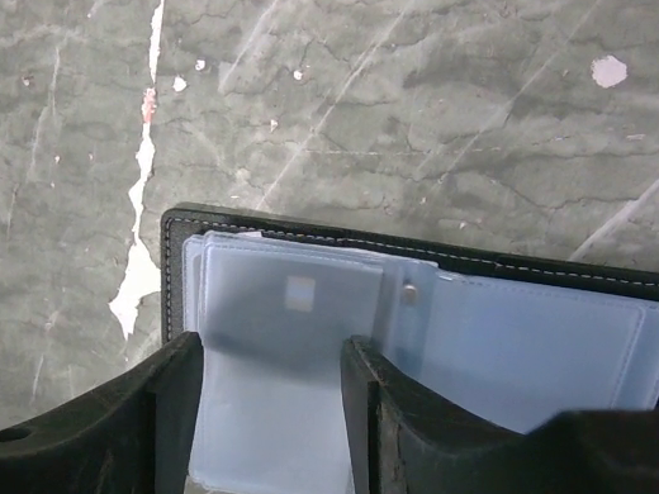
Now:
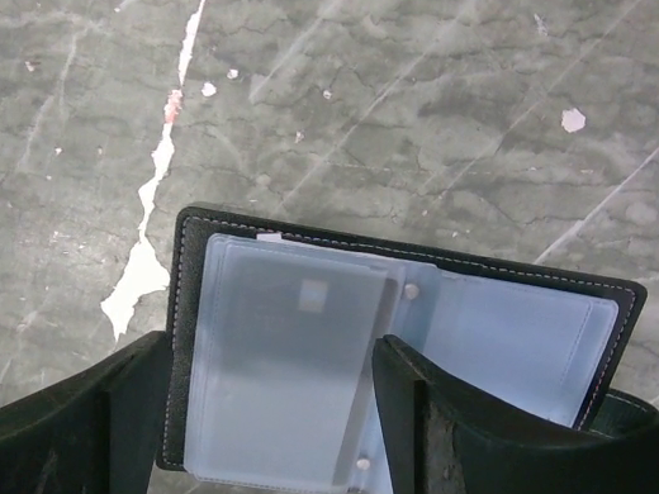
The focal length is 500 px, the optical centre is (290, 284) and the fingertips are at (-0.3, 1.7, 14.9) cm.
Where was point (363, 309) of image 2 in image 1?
[358, 308]
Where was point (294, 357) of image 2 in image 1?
[286, 364]
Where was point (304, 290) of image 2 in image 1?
[291, 289]
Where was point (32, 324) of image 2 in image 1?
[56, 323]
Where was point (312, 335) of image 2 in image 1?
[301, 340]
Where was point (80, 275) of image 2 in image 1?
[89, 277]
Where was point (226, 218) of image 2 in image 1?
[206, 218]
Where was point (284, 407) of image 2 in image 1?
[282, 417]
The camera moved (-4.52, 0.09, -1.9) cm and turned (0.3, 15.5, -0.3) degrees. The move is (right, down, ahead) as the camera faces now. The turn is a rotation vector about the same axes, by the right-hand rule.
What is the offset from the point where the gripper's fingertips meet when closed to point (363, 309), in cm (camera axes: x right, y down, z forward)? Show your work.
Match in image 1: (358, 308)
Lens distortion: small
Corrected for the turn = (358, 308) rotated by (-0.3, -15.5, 0.3) degrees = (222, 311)
Parallax in x = 222 - 363 = -141 px
Pixels from centre = 222 - 290 = -68 px
Depth = (focal length · move right - pixels from centre · move ahead) / parallax = (500 · (-4.52) - (-68) · (-1.9)) / (-141) = (-2260 - 129.2) / (-141) = -2389.2 / (-141) = 16.9 cm
Right of the camera = (x - centre x) · depth / focal length = (363 - 290) · 16.9 / 500 = 2.5 cm
Down from the camera = (y - centre y) · depth / focal length = (309 - 284) · 16.9 / 500 = 0.8 cm
From the fingertips = (right, down, depth) - fingertips = (2.5, 0.8, 16.9) - (-0.3, 1.7, 14.9) = (2.8, -0.9, 2.0) cm
Would closing now pinch that exact spot? no
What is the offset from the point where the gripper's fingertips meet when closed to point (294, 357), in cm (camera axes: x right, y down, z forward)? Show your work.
Match in image 1: (286, 364)
Lens distortion: small
Corrected for the turn = (286, 364) rotated by (-0.3, -15.5, 0.3) degrees = (147, 370)
Parallax in x = 147 - 294 = -147 px
Pixels from centre = 147 - 290 = -143 px
Depth = (focal length · move right - pixels from centre · move ahead) / parallax = (500 · (-4.52) - (-143) · (-1.9)) / (-147) = (-2260 - 271.7) / (-147) = -2531.7 / (-147) = 17.2 cm
Right of the camera = (x - centre x) · depth / focal length = (294 - 290) · 17.2 / 500 = 0.1 cm
Down from the camera = (y - centre y) · depth / focal length = (357 - 284) · 17.2 / 500 = 2.5 cm
From the fingertips = (right, down, depth) - fingertips = (0.1, 2.5, 17.2) - (-0.3, 1.7, 14.9) = (0.4, 0.8, 2.3) cm
Would closing now pinch that exact spot? no
